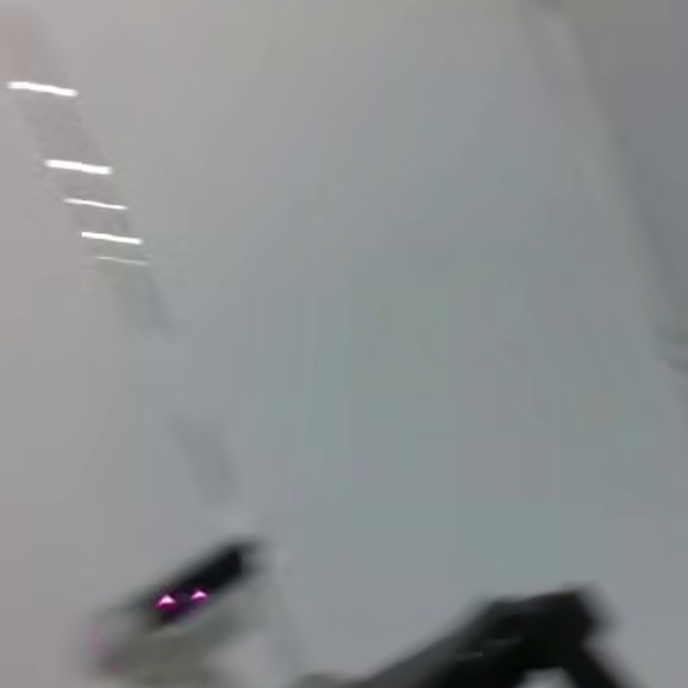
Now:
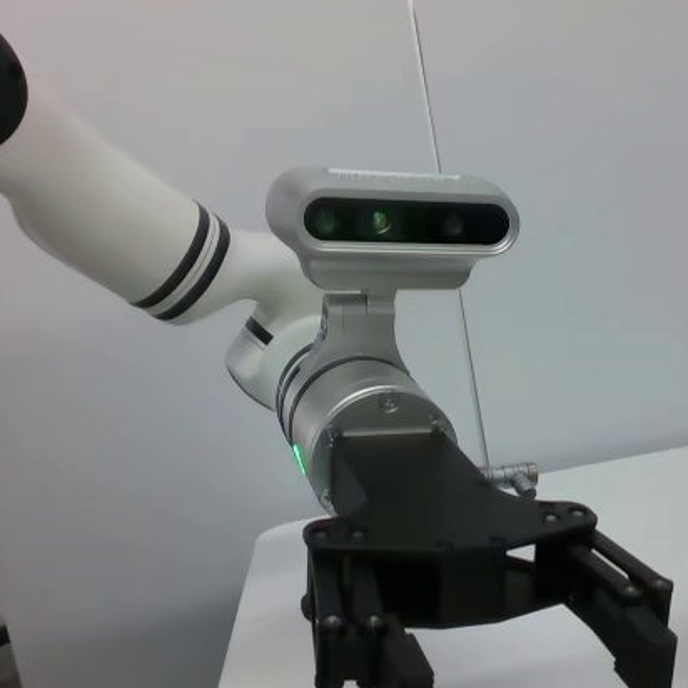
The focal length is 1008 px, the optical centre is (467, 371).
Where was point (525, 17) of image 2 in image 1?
[279, 388]
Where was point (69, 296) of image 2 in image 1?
out of view
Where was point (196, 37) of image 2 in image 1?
out of view
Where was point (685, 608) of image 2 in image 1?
out of view
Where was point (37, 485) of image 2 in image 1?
out of view
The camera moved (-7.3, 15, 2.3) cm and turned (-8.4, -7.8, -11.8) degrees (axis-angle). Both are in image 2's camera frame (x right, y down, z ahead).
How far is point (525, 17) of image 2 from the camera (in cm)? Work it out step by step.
In image 1: (279, 388)
Lens distortion: small
Corrected for the turn = (279, 388) rotated by (8.4, 7.8, 11.8) degrees = (432, 216)
Parallax in y = 216 − 17 = 199 px
Pixels from centre = 216 − 371 = -155 px
Depth = (focal length × move down − pixels from centre × move ahead) / parallax = (1008 × 15 − (-155) × 2.3) / 199 = (15120 − (-356.5)) / 199 = 15476.5 / 199 = 77.8 cm
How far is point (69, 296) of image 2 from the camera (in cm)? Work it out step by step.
In image 1: out of view, so can't triangulate
Estimated depth ≈ 77.3 cm
